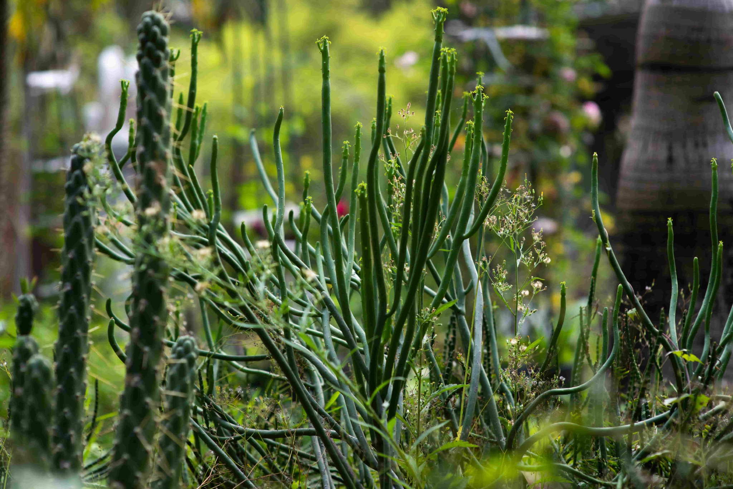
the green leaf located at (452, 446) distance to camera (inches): 51.6
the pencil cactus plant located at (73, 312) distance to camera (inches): 47.8
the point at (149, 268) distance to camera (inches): 45.0
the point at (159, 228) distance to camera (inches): 45.6
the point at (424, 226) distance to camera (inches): 51.2
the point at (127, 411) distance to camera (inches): 44.6
